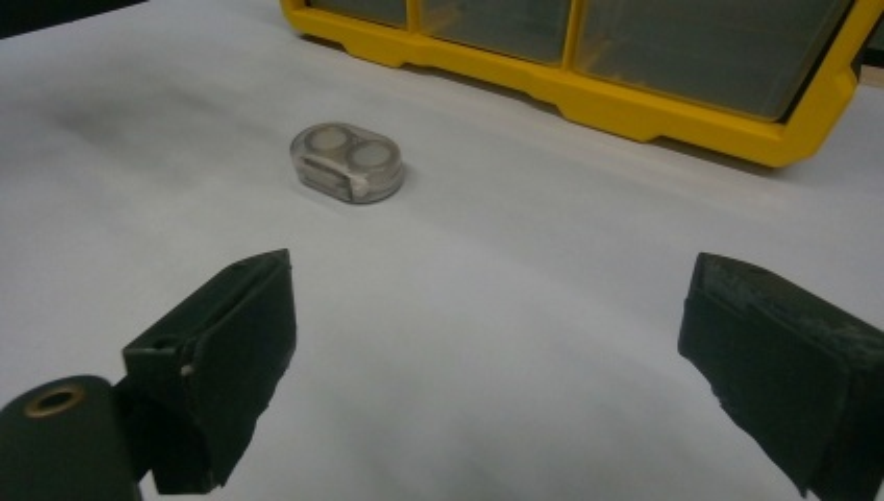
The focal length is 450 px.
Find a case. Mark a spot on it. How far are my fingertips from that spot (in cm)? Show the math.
Where the fingertips would meet: at (477, 276), depth: about 11.2 cm
Case: at (347, 159), depth: about 23.4 cm
Forward = object depth - fingertip depth = 23.4 - 11.2 = 12.2 cm
Right of the fingertips: about -5.7 cm
Down from the fingertips: about -5.3 cm
Distance = sqrt(forward^2 + right^2 + down^2) = sqrt(12.2^2 + (-5.7)^2 + (-5.3)^2) = 14.5 cm
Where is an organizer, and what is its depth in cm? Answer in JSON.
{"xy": [628, 107], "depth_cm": 25.8}
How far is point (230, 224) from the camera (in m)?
0.227
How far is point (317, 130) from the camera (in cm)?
25.4
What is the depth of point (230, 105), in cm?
31.8
